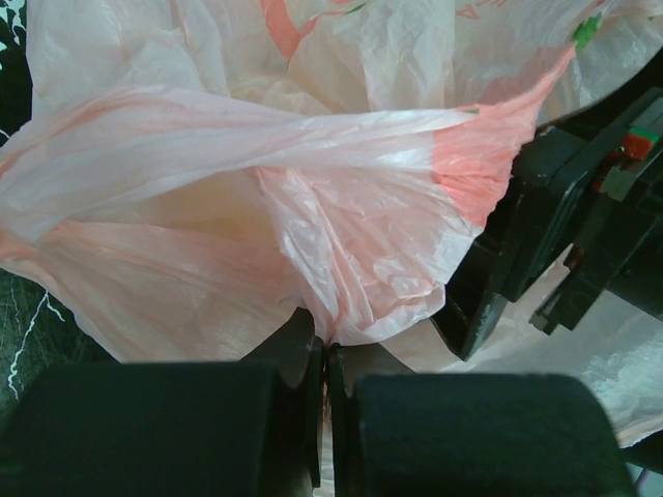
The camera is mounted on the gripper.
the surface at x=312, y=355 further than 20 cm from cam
No.

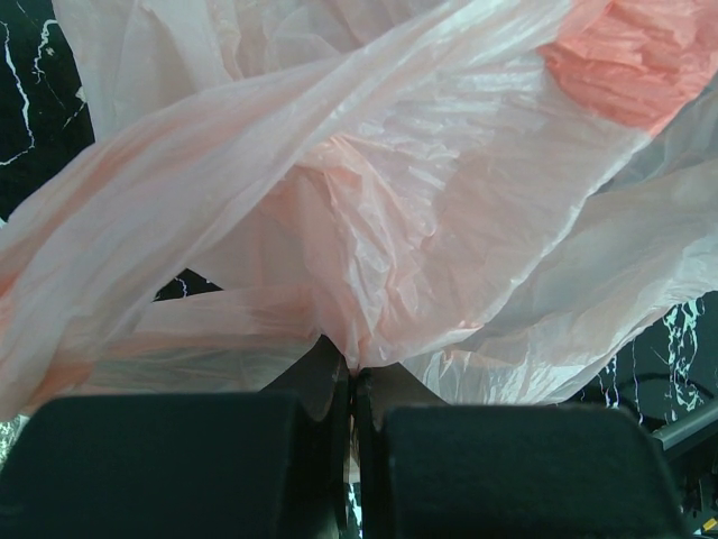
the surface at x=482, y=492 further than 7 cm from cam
No.

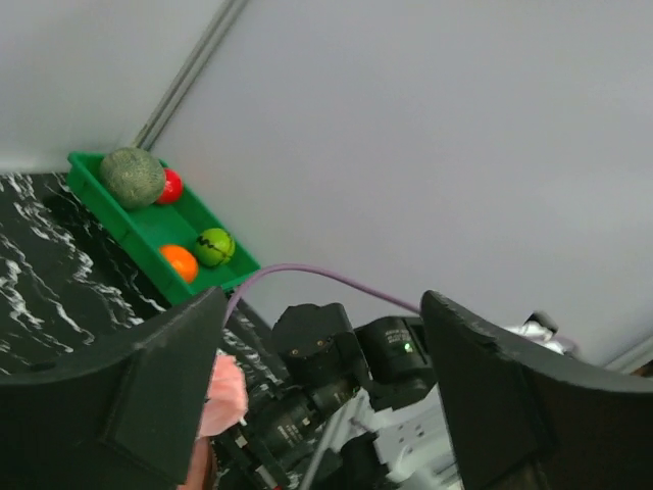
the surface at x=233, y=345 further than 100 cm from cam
No.

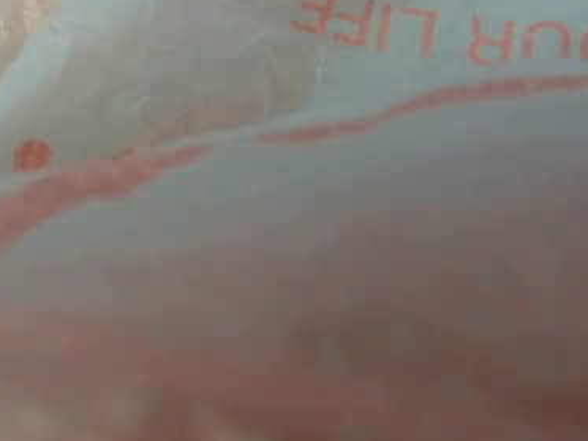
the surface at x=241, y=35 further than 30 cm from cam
No.

